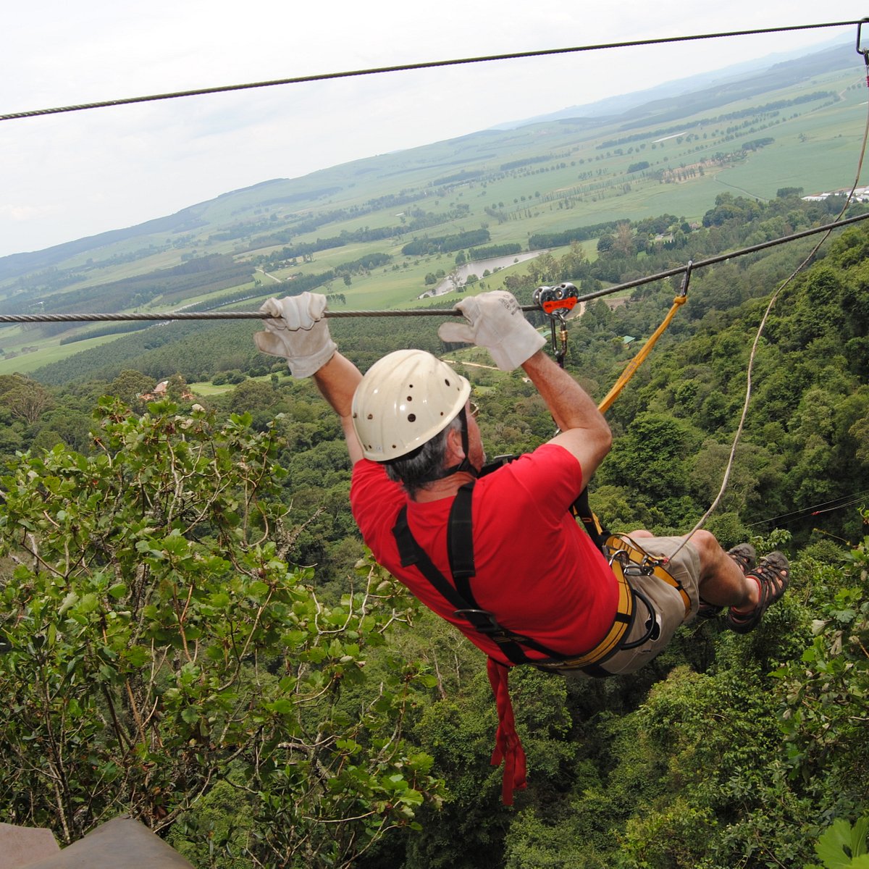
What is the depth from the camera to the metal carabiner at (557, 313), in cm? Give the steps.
Edge pixels: (550, 285), (563, 366)
True size parallel to the image plane ≈ 36.0 cm
Size in pixels = sqrt((563 - 550)^2 + (366 - 285)^2) = 82 px
Focal length ≈ 790 px
Distance from the camera = focal length * true size / size in pixels = 790 * 36.0 / 82 = 346.8 cm
